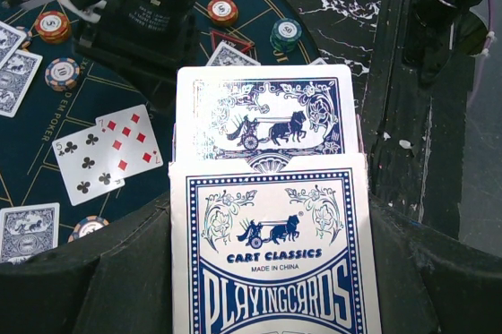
[request] If the camera may only move in a straight line, which of the top card near 266,116 or the thin card near 226,56 is the longer trip to bump?
[reply] The thin card.
[request] If a person has spotted the blue-backed card near 15,76, is looking leftward in the picture the right advice for finding the top card near 266,116?
[reply] No.
[request] Which side of the thin card near 226,56, right or left in the image, would need padding to protect it from a sideways knock against the blue-backed card near 15,76?
[reply] Left.
[request] If the two objects were slid sideways until they lined up along the camera's line of sight, which would block the other from view, the top card near 266,116 or the thin card near 226,56?
[reply] The top card.
